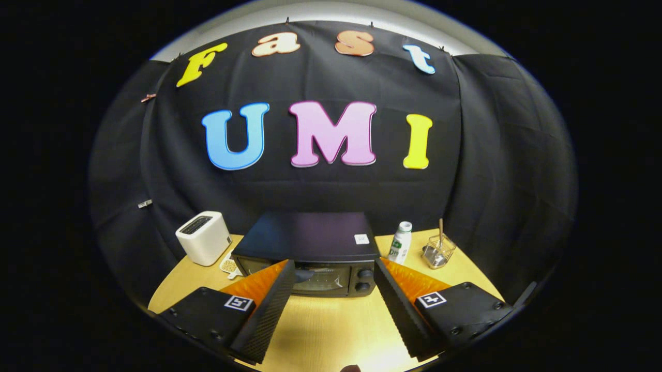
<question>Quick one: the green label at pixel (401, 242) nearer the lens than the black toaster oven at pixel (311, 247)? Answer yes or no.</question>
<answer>no</answer>
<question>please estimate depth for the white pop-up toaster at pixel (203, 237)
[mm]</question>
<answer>421mm</answer>
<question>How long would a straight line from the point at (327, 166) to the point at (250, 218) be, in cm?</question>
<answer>49.6cm</answer>
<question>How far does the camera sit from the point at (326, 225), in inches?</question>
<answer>16.3in</answer>
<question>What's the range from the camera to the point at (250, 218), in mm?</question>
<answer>785mm</answer>
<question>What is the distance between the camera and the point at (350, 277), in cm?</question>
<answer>31.2cm</answer>
